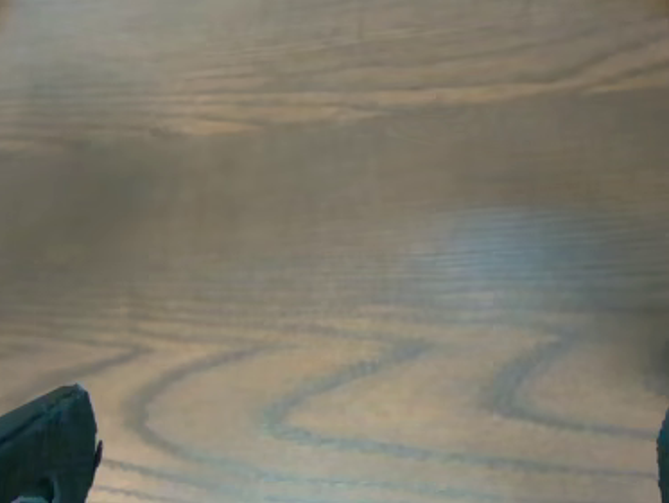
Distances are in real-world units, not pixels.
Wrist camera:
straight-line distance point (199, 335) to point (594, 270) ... 26 cm
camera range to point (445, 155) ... 41 cm
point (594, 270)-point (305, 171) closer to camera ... point (594, 270)
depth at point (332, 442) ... 35 cm
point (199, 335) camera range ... 41 cm
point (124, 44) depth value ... 56 cm
